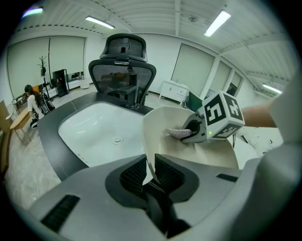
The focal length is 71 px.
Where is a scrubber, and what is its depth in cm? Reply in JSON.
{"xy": [178, 132], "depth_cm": 21.4}
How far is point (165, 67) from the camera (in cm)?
264.9
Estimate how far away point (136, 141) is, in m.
0.347
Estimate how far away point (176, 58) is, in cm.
235.1
